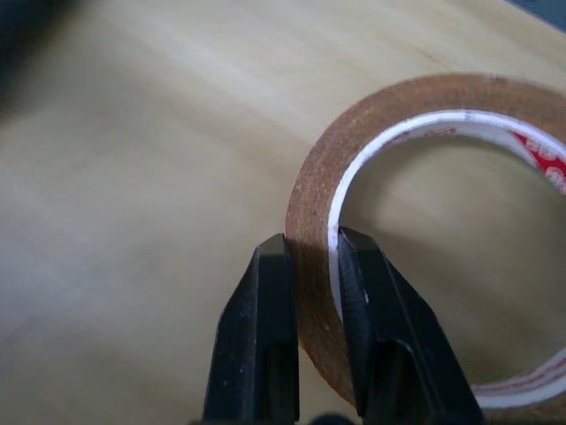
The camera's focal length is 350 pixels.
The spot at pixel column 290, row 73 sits 13 centimetres from the camera.
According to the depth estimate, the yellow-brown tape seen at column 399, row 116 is 11 centimetres from the camera.
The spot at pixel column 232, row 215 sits 12 centimetres from the camera.
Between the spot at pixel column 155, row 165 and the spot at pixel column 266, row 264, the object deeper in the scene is the spot at pixel column 155, row 165.
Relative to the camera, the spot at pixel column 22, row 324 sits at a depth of 11 centimetres.
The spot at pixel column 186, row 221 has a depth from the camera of 11 centimetres.
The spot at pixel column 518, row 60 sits 13 centimetres from the camera.
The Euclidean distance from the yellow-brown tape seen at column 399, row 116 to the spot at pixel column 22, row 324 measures 13 centimetres.
